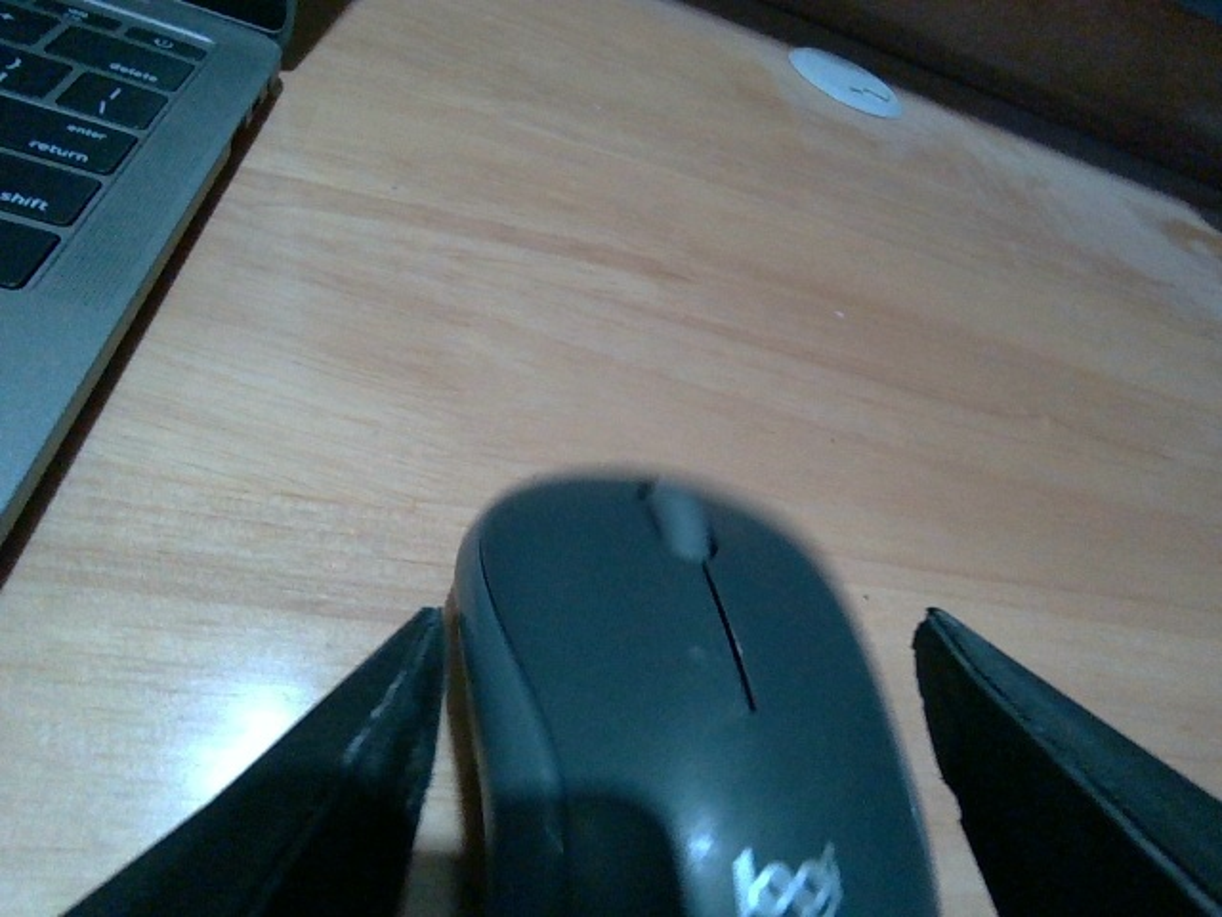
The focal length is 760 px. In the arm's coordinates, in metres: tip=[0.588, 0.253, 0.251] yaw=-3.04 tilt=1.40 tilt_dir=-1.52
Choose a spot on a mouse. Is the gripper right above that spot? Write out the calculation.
Mouse: pixel (671, 744)
Where the gripper would land: (671, 638)
Error right in the picture: about -0.002 m
Error up in the picture: about -0.016 m
Picture right, in the arm's axes = (cos(yaw), sin(yaw)) = (cos(-3.04), sin(-3.04)) = (-0.995, -0.101)
Picture up, in the arm's axes = (-sin(yaw), cos(yaw)) = (0.101, -0.995)
Move = error right * picture right + error up * picture up = -0.002 * (-0.995, -0.101) + (-0.016) * (0.101, -0.995) = (0.000, 0.016) m
Target = tip + move = (0.588, 0.253) + (0.000, 0.016) = (0.588, 0.269) m
Distance to move = sqrt(0.000^2 + 0.016^2) = 0.016 m
Lined up (within 0.02 m)? 0.016 < 0.02, so yes
